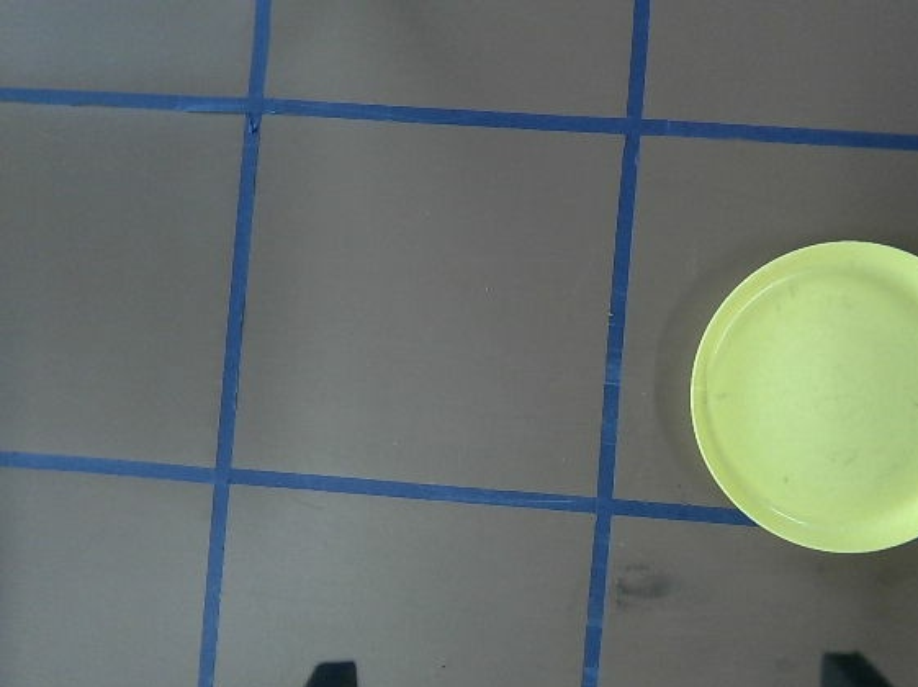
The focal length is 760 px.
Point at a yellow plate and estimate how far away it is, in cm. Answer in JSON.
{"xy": [848, 396], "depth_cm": 46.3}
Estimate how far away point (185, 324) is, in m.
0.485
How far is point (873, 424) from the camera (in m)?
0.462
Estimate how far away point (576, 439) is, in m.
0.473
